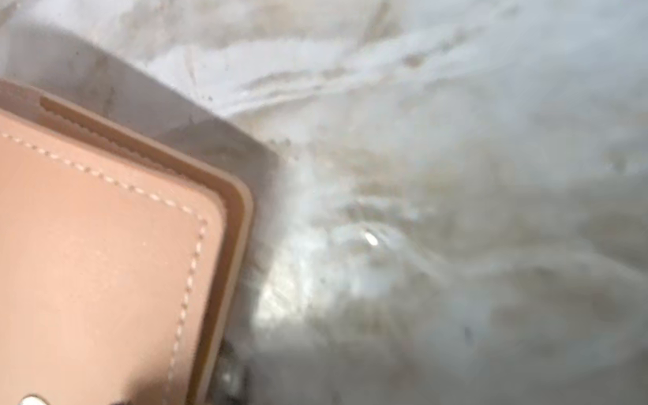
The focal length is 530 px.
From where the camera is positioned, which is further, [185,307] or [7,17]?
[7,17]

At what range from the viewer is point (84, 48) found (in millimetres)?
105

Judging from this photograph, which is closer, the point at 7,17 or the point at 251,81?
the point at 251,81

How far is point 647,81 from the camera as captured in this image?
0.240 ft

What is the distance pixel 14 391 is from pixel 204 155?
5.9 cm

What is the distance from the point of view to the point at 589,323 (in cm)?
7.9

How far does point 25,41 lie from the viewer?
0.366 feet

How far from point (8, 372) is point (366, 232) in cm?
7.5

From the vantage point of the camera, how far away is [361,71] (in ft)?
0.277

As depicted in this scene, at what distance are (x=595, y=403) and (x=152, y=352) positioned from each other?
0.202 feet

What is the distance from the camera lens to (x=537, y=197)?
79 millimetres

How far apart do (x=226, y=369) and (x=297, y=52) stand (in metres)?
0.055

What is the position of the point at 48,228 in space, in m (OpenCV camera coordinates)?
(-0.050, 0.005, 0.090)

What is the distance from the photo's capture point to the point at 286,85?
0.292 feet

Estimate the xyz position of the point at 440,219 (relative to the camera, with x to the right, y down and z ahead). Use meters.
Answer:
(0.015, 0.002, 0.084)

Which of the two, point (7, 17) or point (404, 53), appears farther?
point (7, 17)

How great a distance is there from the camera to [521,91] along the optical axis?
0.255ft

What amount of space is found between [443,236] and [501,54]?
2.5 cm

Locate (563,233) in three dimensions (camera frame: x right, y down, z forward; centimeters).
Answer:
(2.8, 0.3, 7.9)

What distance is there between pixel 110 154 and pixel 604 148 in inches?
2.76

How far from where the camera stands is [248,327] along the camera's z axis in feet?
0.323
